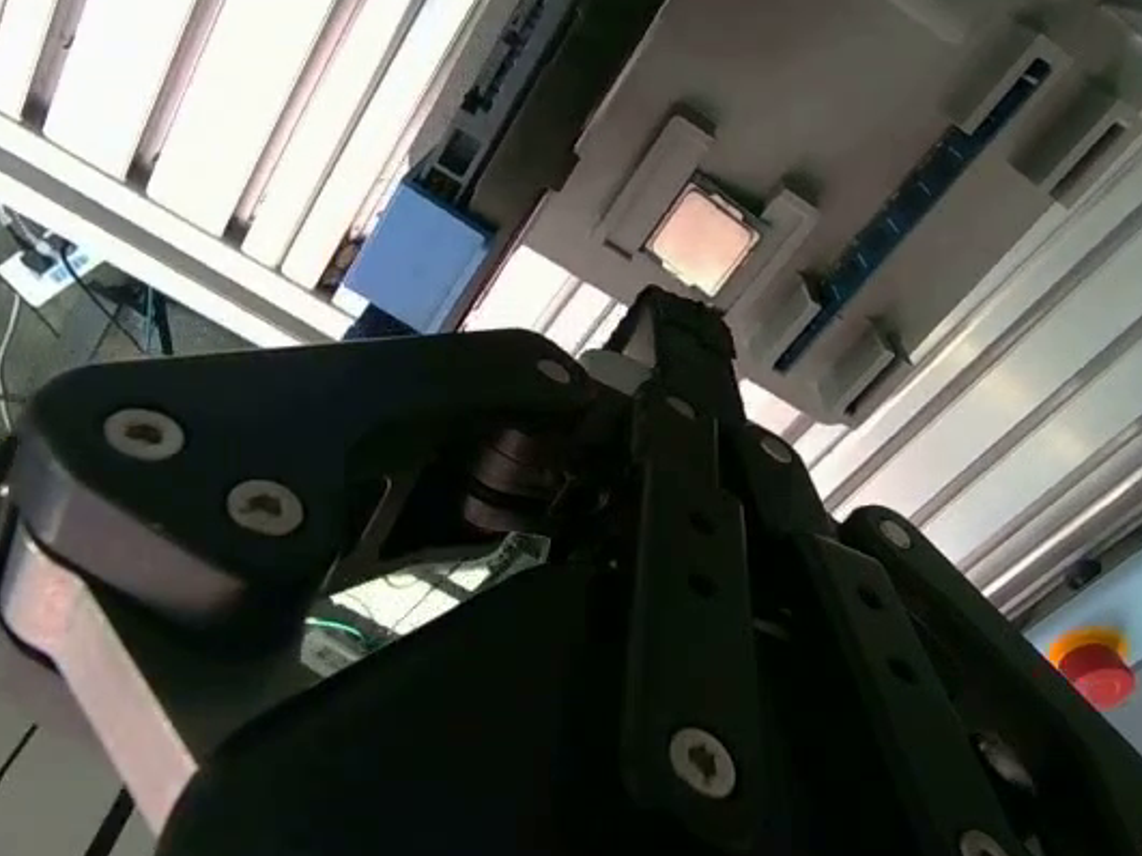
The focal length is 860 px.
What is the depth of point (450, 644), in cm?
7.3
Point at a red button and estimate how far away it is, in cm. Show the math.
Position in the image: (1095, 665)
Endpoints: (1076, 648), (1123, 700)
Span in the image = sqrt((1123 - 1076)^2 + (700 - 648)^2) = 70 px
True span: about 3.0 cm
Depth = focal length * true span / span in the image = 860 * 3.0 / 70 = 36.9 cm
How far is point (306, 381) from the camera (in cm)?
9.0
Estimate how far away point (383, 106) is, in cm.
30.9
